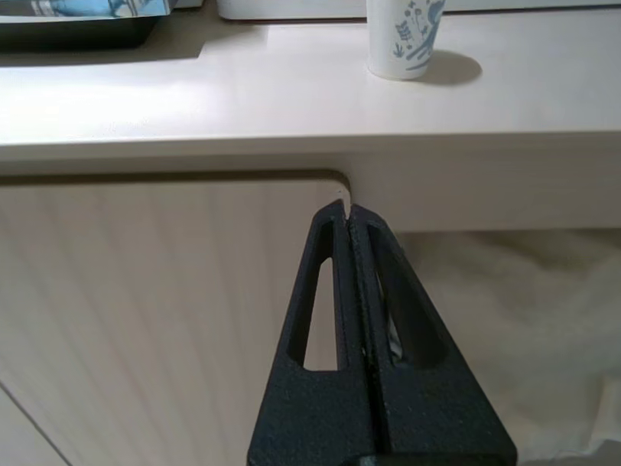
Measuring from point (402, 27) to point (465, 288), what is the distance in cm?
40.1

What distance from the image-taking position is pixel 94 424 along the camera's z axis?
2.131 feet

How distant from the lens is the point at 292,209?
40.4 cm

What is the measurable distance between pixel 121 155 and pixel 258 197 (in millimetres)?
108

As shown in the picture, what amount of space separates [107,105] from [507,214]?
344mm

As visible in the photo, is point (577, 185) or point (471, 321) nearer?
point (577, 185)

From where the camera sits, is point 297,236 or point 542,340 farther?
point 542,340

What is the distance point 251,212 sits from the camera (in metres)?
0.406

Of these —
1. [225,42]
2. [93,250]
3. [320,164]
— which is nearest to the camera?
[320,164]

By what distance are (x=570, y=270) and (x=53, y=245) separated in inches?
24.69

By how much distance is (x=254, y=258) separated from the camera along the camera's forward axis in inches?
17.40

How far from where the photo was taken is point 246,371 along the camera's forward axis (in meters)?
0.569

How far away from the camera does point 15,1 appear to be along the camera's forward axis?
0.427 meters

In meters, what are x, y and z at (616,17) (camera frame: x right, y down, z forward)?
(0.325, -0.228, 0.533)

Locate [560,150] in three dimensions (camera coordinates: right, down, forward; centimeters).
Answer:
(18.9, -6.3, 38.0)

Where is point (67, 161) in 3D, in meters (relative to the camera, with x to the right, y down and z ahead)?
(-0.186, -0.055, 0.380)

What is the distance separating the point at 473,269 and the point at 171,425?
1.505ft

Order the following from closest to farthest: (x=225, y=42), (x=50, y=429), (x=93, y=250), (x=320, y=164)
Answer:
1. (x=320, y=164)
2. (x=93, y=250)
3. (x=225, y=42)
4. (x=50, y=429)

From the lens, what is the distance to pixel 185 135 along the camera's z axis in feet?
1.208

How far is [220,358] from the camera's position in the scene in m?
0.548

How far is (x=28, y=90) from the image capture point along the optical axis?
0.426 m

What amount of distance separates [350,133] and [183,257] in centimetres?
18.4

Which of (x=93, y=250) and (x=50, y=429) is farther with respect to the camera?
(x=50, y=429)
